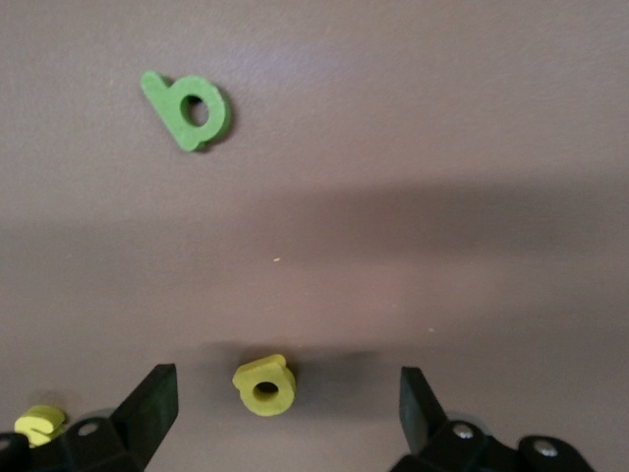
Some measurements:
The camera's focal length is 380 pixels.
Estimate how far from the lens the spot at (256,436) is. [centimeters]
18.1 cm
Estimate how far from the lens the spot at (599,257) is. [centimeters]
14.8 cm
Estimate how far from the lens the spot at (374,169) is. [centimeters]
14.8 cm
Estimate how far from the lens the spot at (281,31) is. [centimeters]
14.0 cm
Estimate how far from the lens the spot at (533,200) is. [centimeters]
14.5 cm
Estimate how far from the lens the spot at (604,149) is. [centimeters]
13.9 cm
